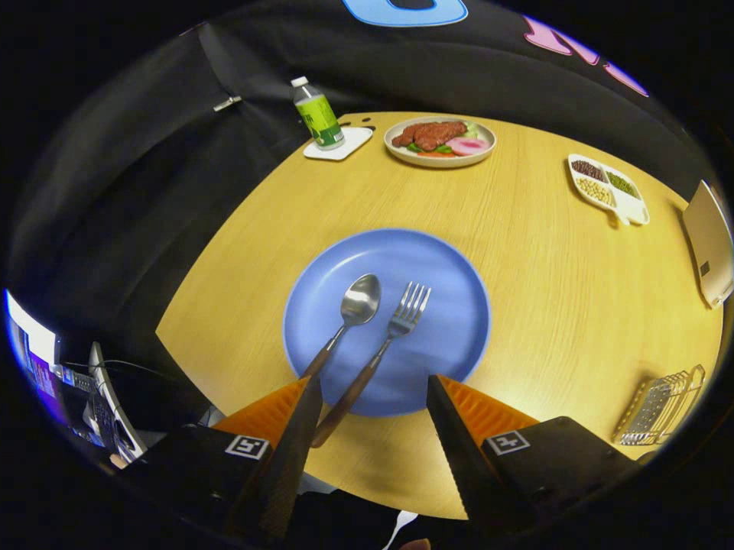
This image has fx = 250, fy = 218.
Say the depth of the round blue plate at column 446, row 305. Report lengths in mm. Somewhere near 233 mm.
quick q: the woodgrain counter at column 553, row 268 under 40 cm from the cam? yes
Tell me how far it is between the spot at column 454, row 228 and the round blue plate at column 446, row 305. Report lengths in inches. 4.8 in or so.
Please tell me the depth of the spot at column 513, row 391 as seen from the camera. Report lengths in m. Somewhere near 0.180 m.
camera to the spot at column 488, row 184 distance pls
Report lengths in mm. That's 321 mm.
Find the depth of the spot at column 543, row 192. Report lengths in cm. 28.7 cm from the camera.
